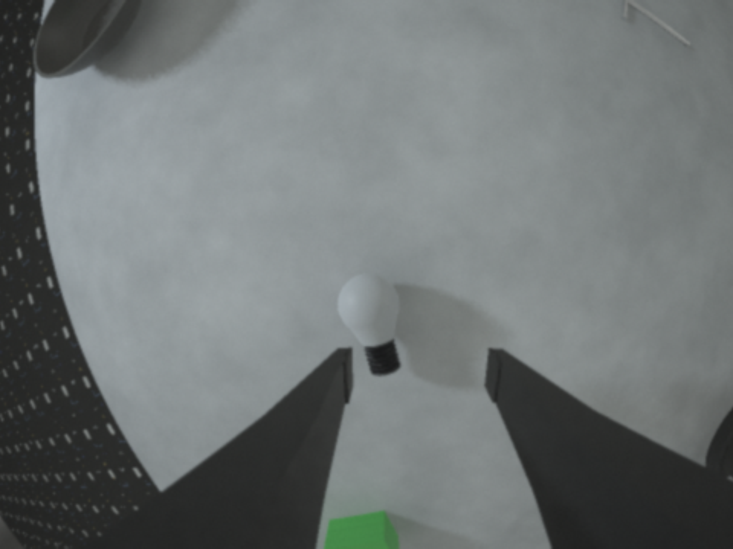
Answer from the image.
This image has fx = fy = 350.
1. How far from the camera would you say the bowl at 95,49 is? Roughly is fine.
15 cm
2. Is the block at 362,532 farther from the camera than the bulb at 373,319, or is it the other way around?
the block
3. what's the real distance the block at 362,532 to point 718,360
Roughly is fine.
31 cm
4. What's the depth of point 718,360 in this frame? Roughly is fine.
18 cm
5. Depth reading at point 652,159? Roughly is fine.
16 cm
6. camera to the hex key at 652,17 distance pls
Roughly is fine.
14 cm
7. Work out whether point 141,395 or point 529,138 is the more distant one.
point 141,395
